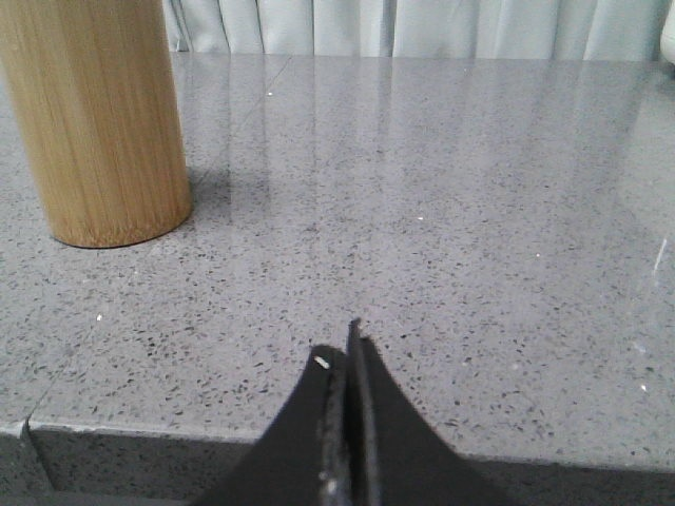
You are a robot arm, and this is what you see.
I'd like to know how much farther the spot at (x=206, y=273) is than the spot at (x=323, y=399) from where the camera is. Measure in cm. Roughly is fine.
17
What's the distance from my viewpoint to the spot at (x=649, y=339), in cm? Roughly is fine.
22
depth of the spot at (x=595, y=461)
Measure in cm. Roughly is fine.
17
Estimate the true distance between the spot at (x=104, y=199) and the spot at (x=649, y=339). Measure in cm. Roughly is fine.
26
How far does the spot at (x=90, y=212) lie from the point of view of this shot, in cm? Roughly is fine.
27
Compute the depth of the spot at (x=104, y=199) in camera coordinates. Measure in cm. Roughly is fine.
27
